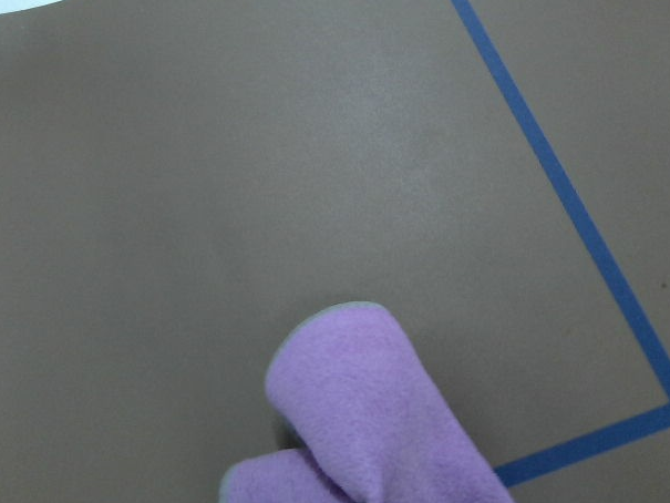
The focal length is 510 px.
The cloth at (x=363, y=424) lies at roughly 0.190 metres from the camera.
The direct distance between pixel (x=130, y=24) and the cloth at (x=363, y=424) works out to 0.325 metres.
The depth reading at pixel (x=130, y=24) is 0.364 metres.
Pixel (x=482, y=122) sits 0.306 metres from the camera.
